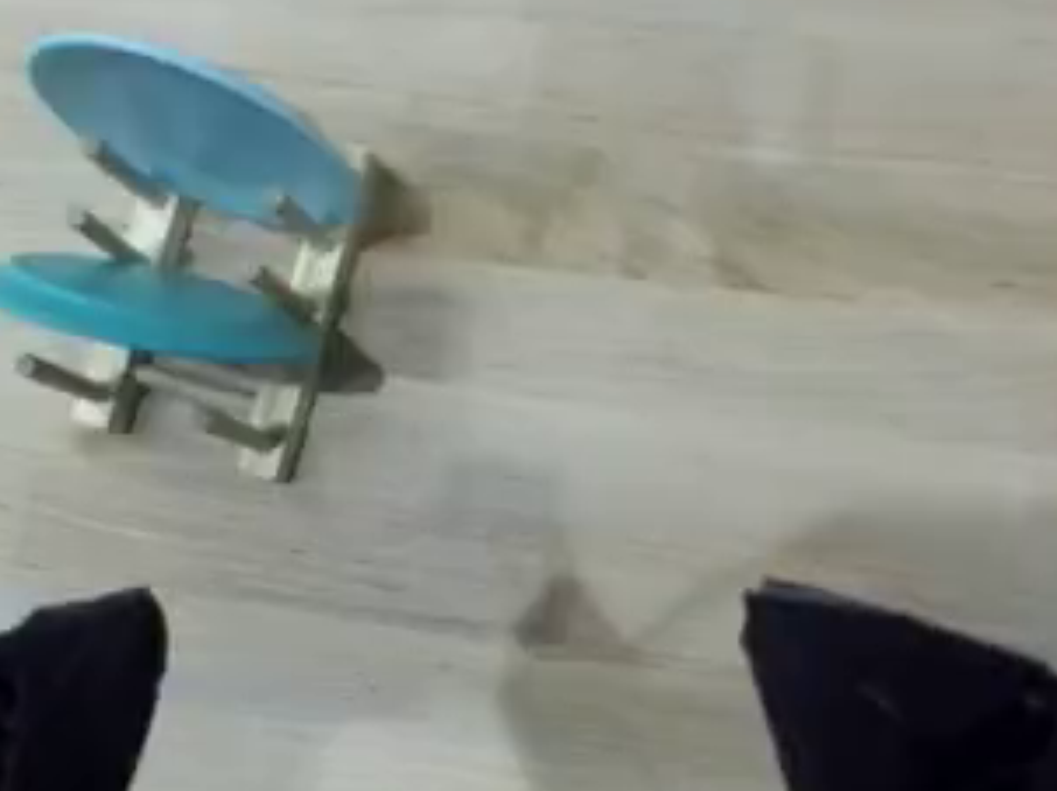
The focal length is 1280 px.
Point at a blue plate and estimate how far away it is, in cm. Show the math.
Location: (201, 131)
Edges: (34, 59), (354, 199)
Size in pixels = √((354 − 34)² + (199 − 59)²) = 349 px
Actual size ≈ 10.7 cm
Distance from the camera = focal length × actual size ÷ size in pixels = 1280 × 10.7 ÷ 349 = 39.2 cm
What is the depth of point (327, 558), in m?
0.47
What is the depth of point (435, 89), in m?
0.48
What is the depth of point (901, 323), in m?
0.44
